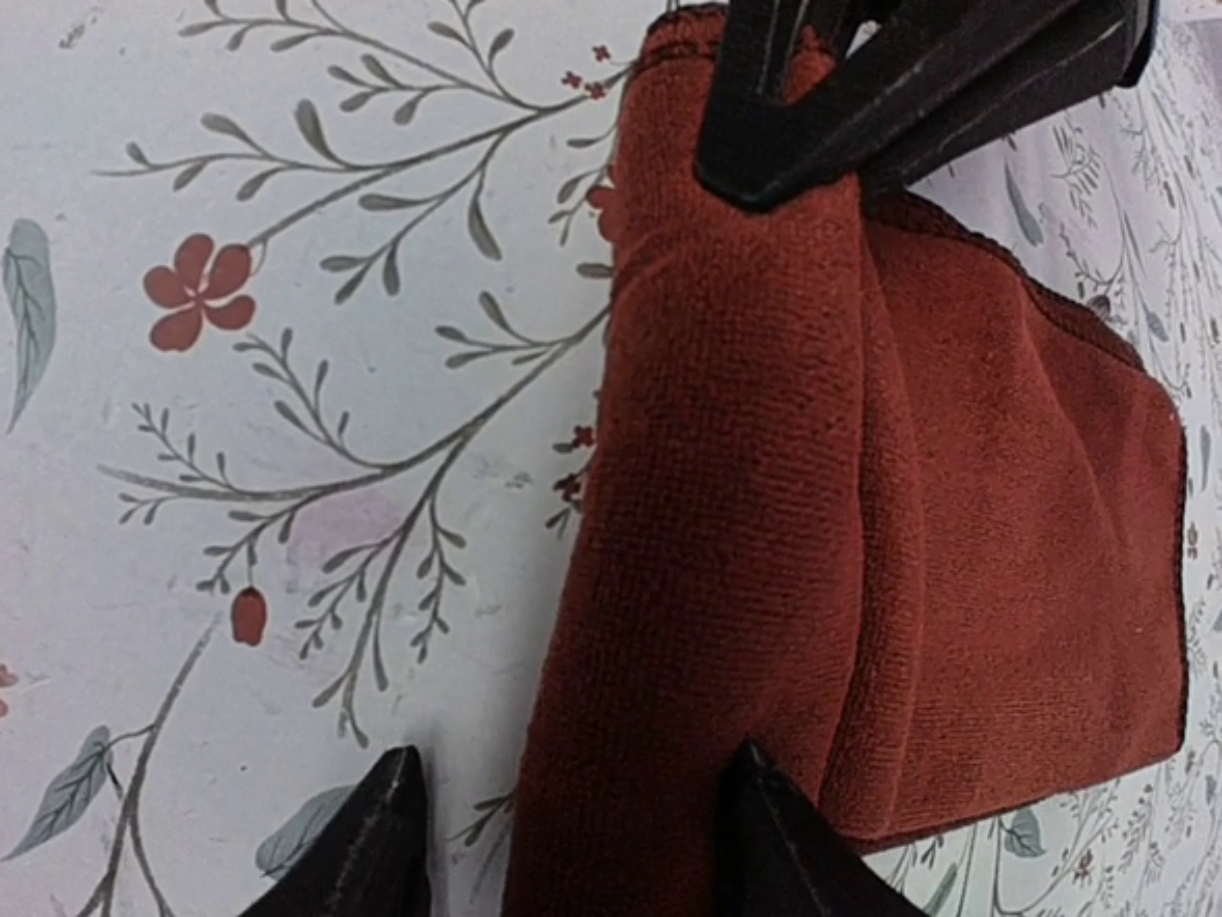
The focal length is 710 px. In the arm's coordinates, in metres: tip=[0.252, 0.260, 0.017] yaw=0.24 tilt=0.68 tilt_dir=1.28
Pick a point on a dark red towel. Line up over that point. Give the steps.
Dark red towel: pixel (878, 548)
Spot straight below the gripper: (570, 776)
Gap right in the picture ≈ 0.049 m
Gap up in the picture ≈ 0.031 m
Picture right, in the arm's axes = (cos(yaw), sin(yaw)) = (cos(0.24), sin(0.24)) = (0.971, 0.238)
Picture up, in the arm's axes = (-sin(yaw), cos(yaw)) = (-0.238, 0.971)
Move = gap right × picture right + gap up × picture up = 0.049 × (0.971, 0.238) + 0.031 × (-0.238, 0.971) = (0.040, 0.042) m
New position = tip + move = (0.252, 0.260) + (0.040, 0.042) = (0.292, 0.302) m
Distance to move = √(0.040² + 0.042²) = 0.058 m
Already lined up (within 0.02 m)? 0.058 ≥ 0.02, so no
